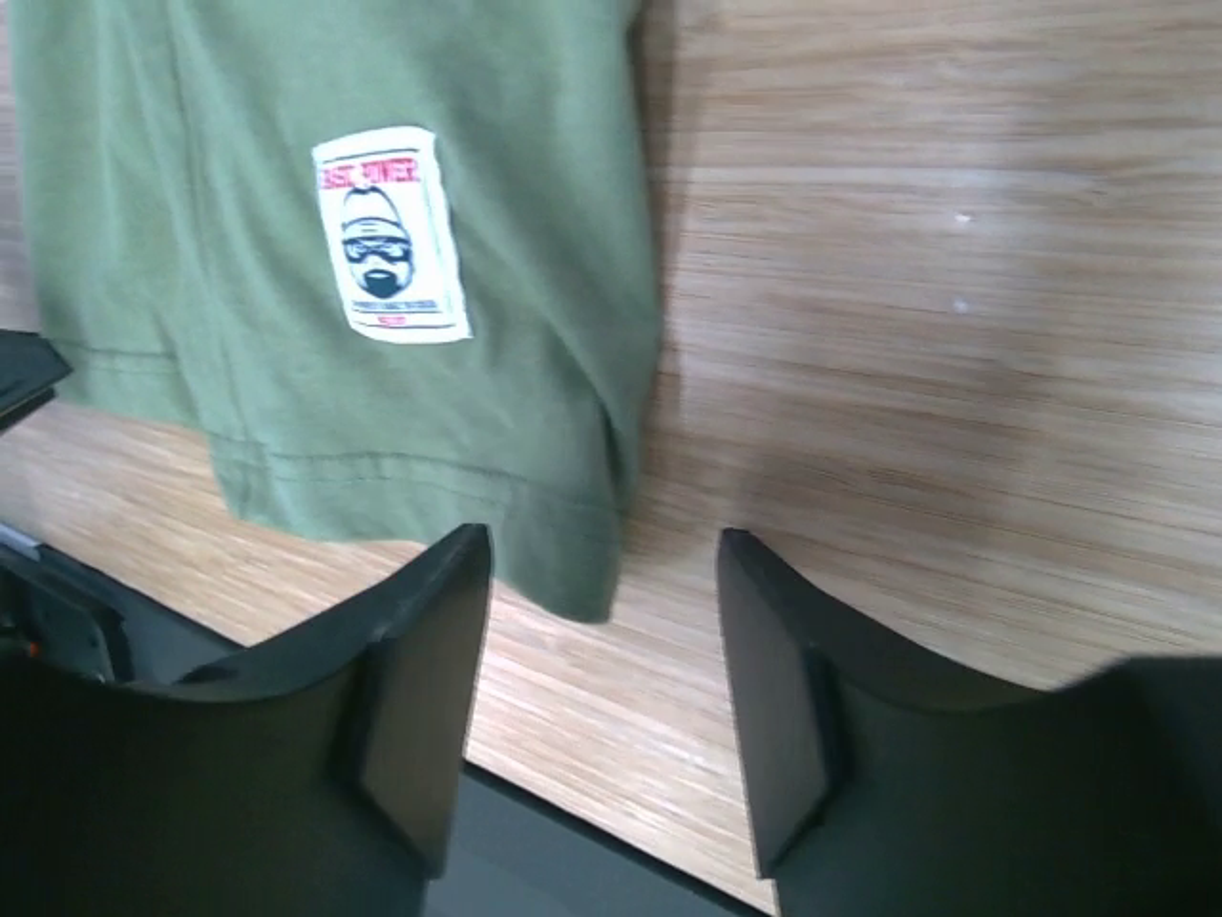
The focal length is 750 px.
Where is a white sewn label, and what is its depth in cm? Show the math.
Position in the image: (384, 201)
Opposite edges: (370, 133), (409, 343)
Apparent span = sqrt((409 - 370)^2 + (343 - 133)^2) = 214 px
Physical span: about 4.2 cm
Depth = focal length * physical span / apparent span = 750 * 4.2 / 214 = 14.7 cm
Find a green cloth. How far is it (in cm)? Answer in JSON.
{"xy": [176, 115], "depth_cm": 18.2}
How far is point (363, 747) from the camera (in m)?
0.08
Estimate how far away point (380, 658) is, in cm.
8.4
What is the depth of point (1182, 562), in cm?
11.3
